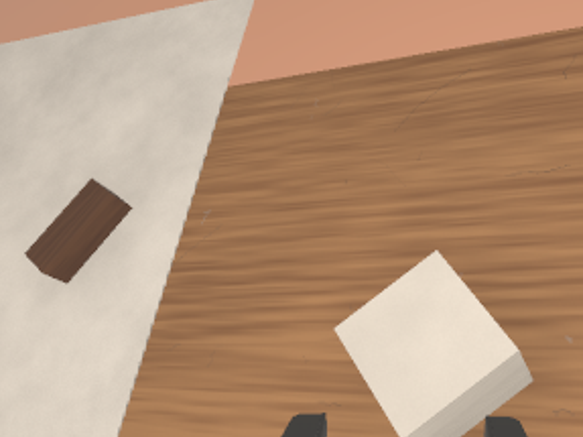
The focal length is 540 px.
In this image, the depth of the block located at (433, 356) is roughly 16 cm.
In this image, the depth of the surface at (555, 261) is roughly 19 cm.
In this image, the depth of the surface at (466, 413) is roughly 16 cm.
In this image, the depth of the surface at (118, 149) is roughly 36 cm.
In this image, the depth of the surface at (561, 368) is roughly 17 cm.
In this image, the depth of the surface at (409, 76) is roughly 27 cm.
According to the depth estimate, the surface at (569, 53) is 23 cm from the camera.
